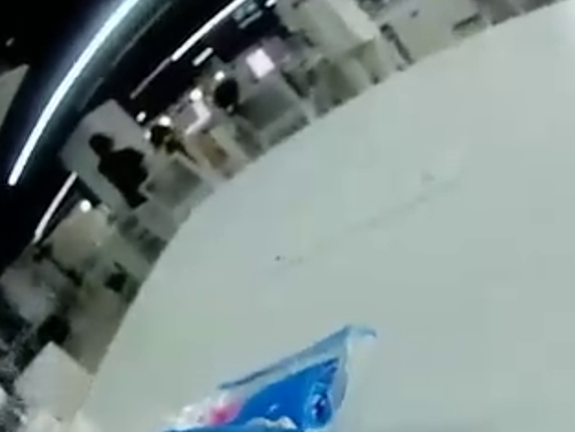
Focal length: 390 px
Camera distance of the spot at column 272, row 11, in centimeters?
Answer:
About 288 cm.
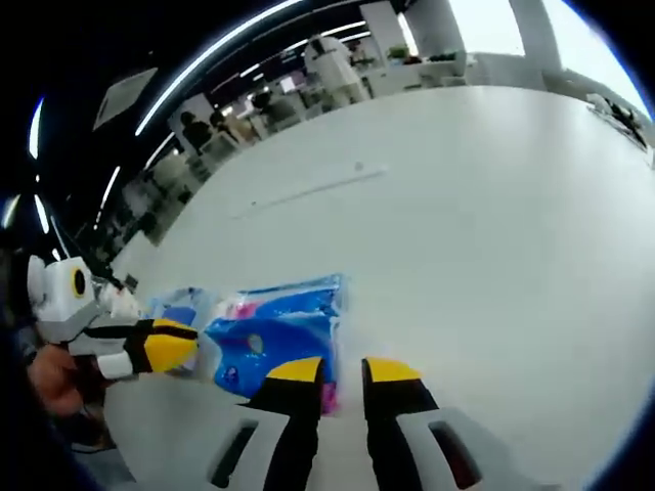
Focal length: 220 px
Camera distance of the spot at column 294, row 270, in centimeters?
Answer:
About 22 cm.
